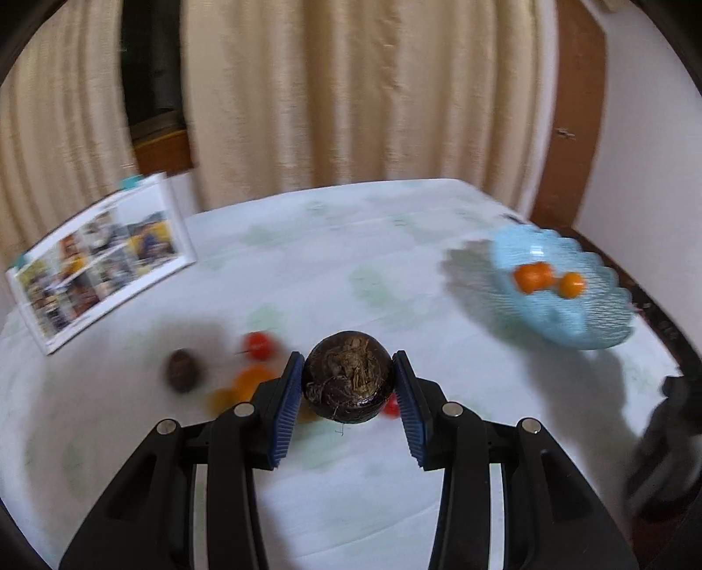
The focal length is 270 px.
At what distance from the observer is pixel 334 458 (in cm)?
16.4

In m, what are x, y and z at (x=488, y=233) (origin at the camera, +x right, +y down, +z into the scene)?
(0.232, -0.093, 0.396)

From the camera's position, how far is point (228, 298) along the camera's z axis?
0.930ft

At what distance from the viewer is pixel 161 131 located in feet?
1.648

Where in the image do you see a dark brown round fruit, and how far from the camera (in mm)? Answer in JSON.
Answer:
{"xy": [349, 377], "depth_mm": 101}

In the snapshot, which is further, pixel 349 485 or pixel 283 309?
pixel 283 309

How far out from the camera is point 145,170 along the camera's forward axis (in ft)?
1.631

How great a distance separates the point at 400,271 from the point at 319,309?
0.111 m

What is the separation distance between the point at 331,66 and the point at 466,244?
472 mm

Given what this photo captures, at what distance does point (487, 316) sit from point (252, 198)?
61.3 cm

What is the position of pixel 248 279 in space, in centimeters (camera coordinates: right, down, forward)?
(-12.0, -1.1, 30.8)

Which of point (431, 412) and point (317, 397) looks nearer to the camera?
point (431, 412)

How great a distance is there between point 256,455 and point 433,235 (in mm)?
378

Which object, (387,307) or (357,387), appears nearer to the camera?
(357,387)

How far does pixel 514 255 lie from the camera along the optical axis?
30.6cm

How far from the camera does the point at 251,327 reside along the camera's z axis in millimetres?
254

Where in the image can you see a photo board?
[101,254]

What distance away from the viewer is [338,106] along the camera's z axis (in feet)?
1.659

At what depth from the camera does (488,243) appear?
0.373 meters
